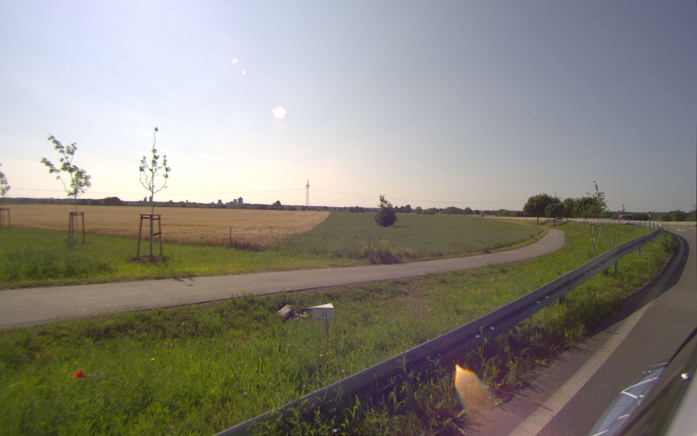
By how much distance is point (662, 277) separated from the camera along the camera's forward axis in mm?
8226

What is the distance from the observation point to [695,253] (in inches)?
497

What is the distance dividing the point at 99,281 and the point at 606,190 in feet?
143

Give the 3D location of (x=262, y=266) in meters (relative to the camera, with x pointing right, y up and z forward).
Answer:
(-2.88, -1.80, 12.75)

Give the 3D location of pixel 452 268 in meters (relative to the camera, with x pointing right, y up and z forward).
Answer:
(4.59, -2.21, 15.24)

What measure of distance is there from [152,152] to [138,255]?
4.11 metres

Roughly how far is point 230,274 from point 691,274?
12.1 m

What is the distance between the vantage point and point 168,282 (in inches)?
368

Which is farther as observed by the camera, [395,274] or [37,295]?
[395,274]

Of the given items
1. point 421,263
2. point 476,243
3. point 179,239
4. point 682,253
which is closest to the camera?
point 682,253

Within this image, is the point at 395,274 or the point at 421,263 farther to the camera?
the point at 421,263

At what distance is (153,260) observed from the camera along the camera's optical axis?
44.5 feet

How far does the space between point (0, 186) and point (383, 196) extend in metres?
59.8

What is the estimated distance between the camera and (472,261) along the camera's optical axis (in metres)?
18.8

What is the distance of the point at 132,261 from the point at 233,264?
3.80 m

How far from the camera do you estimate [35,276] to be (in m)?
9.23

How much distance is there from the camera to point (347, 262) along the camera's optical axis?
15168 mm

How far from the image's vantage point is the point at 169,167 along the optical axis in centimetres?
1440

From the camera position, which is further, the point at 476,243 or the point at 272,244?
the point at 476,243

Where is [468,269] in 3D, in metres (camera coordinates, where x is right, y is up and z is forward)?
(5.18, -2.20, 14.93)

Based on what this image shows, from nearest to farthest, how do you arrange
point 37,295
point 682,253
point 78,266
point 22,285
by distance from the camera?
point 37,295 < point 22,285 < point 78,266 < point 682,253

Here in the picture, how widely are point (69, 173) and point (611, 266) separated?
2472cm

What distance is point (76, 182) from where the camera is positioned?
20.5 m
